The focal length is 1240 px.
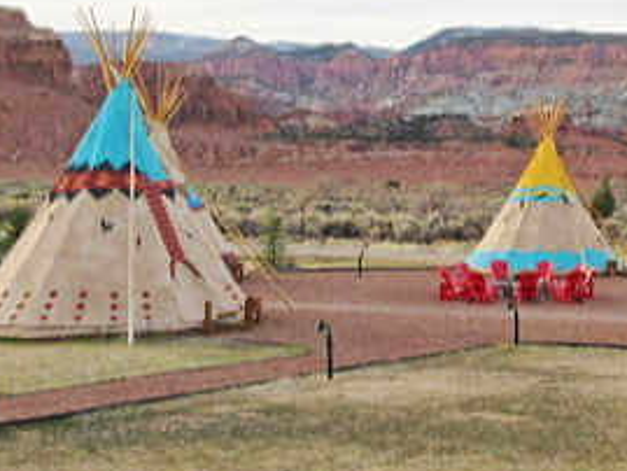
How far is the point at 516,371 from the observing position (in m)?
15.0

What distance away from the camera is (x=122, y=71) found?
66.2 ft

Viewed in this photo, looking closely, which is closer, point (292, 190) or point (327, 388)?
point (327, 388)

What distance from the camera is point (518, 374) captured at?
48.6ft

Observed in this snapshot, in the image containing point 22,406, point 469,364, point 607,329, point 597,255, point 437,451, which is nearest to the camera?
point 437,451

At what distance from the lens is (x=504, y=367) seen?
50.4ft

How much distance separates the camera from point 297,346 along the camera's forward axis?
17.3m

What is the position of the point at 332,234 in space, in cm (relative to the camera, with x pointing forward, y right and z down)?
(3976, 63, -4)

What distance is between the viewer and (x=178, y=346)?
17318 mm

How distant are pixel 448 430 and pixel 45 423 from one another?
12.6ft

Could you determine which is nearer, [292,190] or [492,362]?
[492,362]

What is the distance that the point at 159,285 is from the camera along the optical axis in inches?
738

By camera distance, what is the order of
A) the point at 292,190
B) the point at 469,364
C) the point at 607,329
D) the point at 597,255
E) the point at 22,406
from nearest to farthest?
the point at 22,406 < the point at 469,364 < the point at 607,329 < the point at 597,255 < the point at 292,190

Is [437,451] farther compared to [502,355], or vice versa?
[502,355]

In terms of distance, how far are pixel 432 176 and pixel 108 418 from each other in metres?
62.3

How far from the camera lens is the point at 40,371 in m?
15.3

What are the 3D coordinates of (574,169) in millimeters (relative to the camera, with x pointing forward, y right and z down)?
(71921, 15382, -3889)

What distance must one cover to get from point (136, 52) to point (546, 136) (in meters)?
10.6

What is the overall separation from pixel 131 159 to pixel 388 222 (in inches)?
890

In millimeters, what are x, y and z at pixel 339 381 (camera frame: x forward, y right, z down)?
(14516, 315, 1678)

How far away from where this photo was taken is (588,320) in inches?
773

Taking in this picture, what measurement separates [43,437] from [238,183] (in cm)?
6202

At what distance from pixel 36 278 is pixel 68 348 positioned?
1809 millimetres
